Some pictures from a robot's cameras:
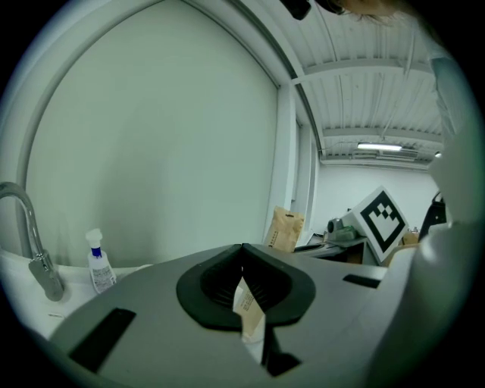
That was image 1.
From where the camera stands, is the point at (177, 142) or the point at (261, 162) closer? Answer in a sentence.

Comparing the point at (177, 142) and the point at (261, 162), the smaller distance from the camera belongs to the point at (177, 142).

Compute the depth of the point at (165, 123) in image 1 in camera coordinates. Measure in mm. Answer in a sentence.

In camera coordinates, the point at (165, 123) in image 1 has a depth of 363 mm.

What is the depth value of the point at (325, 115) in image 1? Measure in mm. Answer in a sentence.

The range from the camera to the point at (325, 115) in image 1 is 1573 mm.

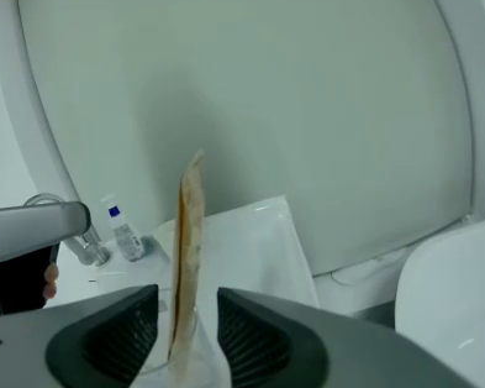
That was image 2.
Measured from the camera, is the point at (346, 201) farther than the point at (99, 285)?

yes

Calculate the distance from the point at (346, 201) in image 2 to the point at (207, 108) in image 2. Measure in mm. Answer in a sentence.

A string stretched from the point at (346, 201) in image 2 to the point at (207, 108) in image 2 would measure 455 mm.

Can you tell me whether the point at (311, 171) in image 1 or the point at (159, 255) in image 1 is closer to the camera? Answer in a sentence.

Out of the point at (311, 171) in image 1 and the point at (159, 255) in image 1, closest to the camera is the point at (159, 255) in image 1.

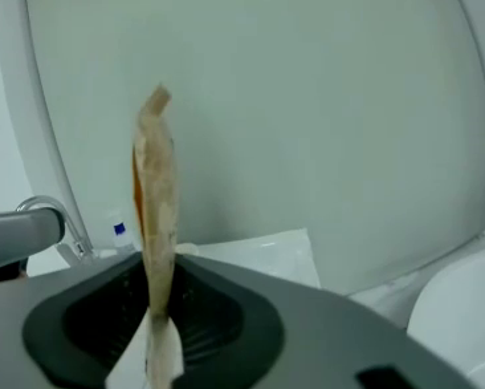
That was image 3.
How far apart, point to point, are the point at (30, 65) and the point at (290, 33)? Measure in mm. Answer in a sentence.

The 3D distance between the point at (30, 65) and the point at (290, 33) comes to 922 mm.

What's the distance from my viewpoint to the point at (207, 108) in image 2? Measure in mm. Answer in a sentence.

From the lens, the point at (207, 108) in image 2 is about 454 mm away.

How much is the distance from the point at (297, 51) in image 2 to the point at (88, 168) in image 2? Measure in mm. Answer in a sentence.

Taking depth into account, the point at (297, 51) in image 2 and the point at (88, 168) in image 2 are 750 mm apart.

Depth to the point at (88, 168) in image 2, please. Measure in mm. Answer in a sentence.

From the look of it, the point at (88, 168) in image 2 is 522 mm from the camera.

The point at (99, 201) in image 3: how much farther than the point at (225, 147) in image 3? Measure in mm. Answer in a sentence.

Measured from the camera, the point at (99, 201) in image 3 sits behind the point at (225, 147) in image 3 by 79 mm.

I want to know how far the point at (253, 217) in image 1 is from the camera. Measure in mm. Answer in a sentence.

The photo places the point at (253, 217) in image 1 at a depth of 886 mm.

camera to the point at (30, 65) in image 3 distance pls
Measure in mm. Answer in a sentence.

From the lens, the point at (30, 65) in image 3 is about 367 mm away.

